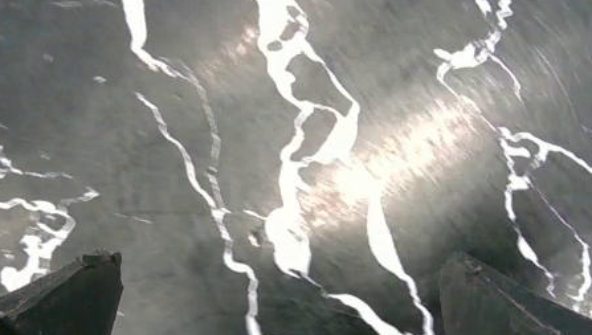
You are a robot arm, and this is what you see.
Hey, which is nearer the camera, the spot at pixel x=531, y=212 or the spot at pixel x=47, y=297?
the spot at pixel x=47, y=297
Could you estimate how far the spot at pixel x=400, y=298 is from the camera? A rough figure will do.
165 mm
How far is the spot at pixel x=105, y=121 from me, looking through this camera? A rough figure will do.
194 mm
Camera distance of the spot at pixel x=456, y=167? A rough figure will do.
164 mm
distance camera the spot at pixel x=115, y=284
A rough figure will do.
148 mm
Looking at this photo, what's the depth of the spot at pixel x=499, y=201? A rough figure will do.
160 mm
